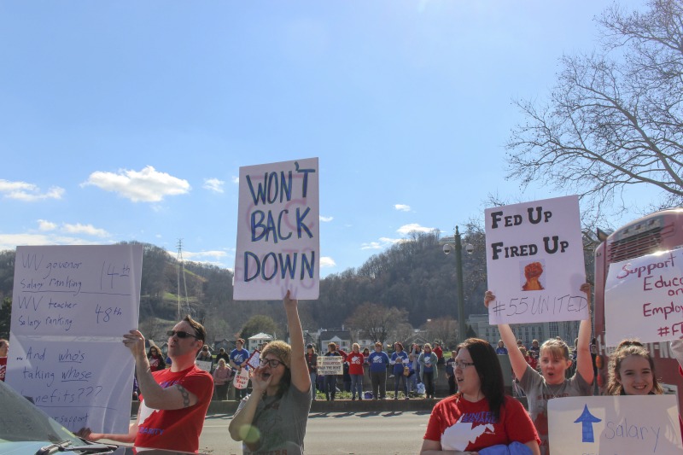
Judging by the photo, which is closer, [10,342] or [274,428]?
[274,428]

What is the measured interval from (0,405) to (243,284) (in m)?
1.65

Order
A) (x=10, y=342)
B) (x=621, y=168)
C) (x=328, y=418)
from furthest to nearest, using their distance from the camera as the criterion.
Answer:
(x=621, y=168) → (x=328, y=418) → (x=10, y=342)

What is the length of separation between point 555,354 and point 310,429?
8.80 m

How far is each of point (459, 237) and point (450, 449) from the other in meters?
18.5

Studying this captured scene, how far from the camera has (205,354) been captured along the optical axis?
14.3 m

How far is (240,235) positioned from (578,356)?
2.50 meters

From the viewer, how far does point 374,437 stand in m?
10.8

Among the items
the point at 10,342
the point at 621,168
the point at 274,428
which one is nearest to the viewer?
the point at 274,428

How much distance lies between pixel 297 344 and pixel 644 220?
399 cm

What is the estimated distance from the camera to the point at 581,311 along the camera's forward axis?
3.98 meters

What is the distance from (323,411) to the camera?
1568 centimetres

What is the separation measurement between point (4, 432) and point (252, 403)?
1.19 metres

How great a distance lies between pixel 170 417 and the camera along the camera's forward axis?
10.8ft

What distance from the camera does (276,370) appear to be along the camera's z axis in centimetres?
328

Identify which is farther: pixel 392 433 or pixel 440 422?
pixel 392 433

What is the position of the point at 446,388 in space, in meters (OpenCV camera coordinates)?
(3.37, 5.15, 18.41)

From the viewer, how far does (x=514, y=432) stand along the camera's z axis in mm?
2844

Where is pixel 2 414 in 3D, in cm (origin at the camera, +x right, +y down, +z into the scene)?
(-156, 86, 265)

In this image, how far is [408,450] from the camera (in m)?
9.36

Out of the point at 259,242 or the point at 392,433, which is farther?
the point at 392,433

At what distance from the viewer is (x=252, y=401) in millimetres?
3195

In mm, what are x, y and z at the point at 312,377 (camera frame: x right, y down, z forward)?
(-805, 4229, 16219)
